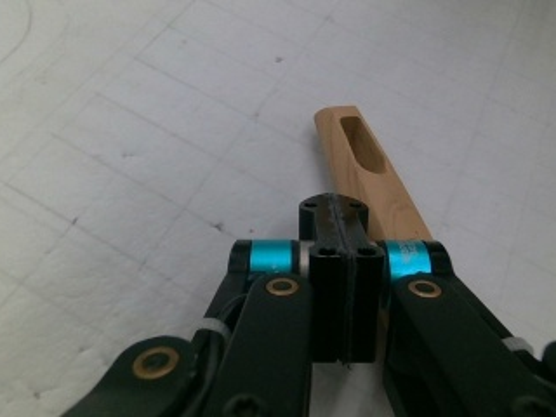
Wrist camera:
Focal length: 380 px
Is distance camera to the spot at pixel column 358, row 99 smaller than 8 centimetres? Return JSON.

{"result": false}

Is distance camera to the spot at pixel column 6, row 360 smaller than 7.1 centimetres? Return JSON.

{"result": false}

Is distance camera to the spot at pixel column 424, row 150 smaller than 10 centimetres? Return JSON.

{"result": false}

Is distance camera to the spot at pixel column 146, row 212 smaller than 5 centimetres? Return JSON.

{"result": false}

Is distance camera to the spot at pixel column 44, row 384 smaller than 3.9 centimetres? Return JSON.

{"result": false}

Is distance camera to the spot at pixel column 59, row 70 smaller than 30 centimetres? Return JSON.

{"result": true}

